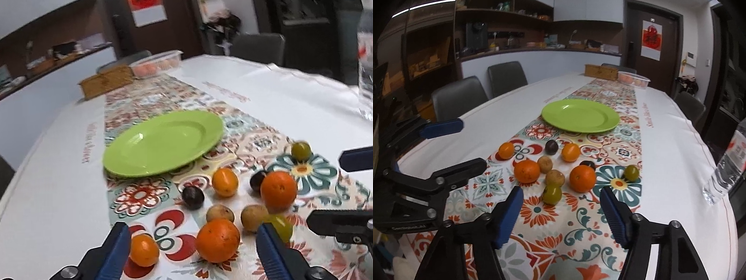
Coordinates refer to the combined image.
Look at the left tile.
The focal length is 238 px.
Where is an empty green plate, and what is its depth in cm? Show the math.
Position in the image: (163, 142)
Endpoints: (103, 161), (223, 126)
Size in the image = sqrt((223 - 103)^2 + (161 - 126)^2) = 125 px
Physical size ≈ 21.7 cm
Distance = focal length * physical size / size in the image = 238 * 21.7 / 125 = 41.3 cm
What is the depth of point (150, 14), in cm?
210.9
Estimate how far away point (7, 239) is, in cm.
30.1
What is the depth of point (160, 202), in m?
0.30
